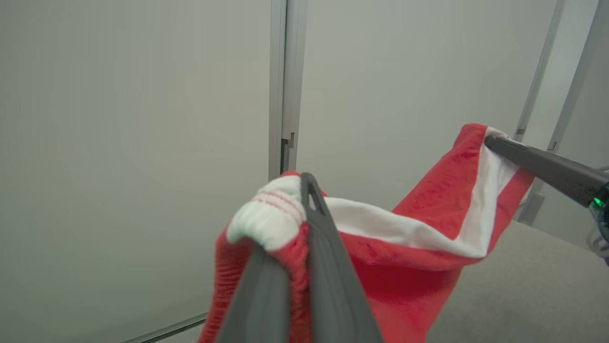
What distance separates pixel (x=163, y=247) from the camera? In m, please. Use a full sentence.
Pixel (x=163, y=247) sits 0.449 metres from the camera.
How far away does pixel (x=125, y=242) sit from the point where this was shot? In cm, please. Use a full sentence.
The depth of pixel (x=125, y=242) is 41.3 centimetres.
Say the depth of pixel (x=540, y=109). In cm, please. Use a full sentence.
The distance between the lens and pixel (x=540, y=109) is 95.8 centimetres.
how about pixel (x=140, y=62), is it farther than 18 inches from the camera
No
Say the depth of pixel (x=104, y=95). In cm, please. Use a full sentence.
Relative to the camera, pixel (x=104, y=95) sits at a depth of 33.3 centimetres.
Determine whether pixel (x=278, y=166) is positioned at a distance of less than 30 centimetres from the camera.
No
